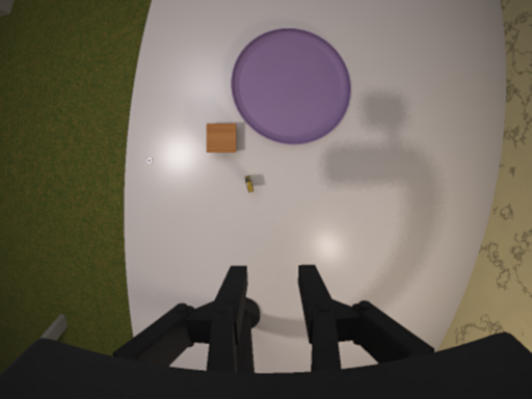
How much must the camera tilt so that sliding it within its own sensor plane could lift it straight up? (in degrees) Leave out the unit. 77
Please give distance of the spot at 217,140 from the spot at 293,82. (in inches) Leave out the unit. 7.4
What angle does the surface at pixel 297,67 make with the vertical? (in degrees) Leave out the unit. 90
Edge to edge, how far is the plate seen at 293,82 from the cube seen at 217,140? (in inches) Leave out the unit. 0.6
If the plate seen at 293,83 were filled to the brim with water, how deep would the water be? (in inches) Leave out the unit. 0.6
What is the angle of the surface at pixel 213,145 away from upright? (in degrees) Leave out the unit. 90
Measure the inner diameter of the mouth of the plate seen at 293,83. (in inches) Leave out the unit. 9.0
